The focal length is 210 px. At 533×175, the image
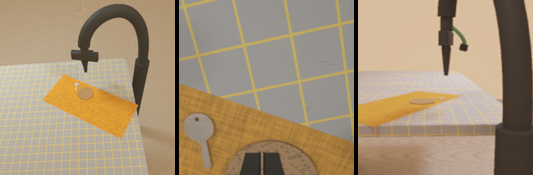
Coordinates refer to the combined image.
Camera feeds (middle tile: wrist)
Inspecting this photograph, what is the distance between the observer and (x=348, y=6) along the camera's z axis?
165mm

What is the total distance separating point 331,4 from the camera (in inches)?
6.48

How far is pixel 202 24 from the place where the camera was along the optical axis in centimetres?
16.9

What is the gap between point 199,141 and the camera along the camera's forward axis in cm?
19.2

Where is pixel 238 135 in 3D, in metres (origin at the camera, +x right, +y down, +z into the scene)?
(-0.027, 0.045, 0.193)

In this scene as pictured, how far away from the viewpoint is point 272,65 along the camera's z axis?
17.7 cm

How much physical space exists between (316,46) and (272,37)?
0.038m

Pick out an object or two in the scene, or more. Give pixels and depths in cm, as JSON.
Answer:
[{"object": "key", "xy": [200, 133], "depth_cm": 18.9}]

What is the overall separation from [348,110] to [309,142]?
45mm

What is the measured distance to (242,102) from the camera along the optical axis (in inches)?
7.29

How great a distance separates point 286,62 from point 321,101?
0.047 m

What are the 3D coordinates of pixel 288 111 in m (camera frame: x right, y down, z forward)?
(0.020, 0.022, 0.187)

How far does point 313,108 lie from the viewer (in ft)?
0.609

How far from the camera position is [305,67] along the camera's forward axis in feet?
0.580

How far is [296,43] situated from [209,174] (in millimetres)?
150
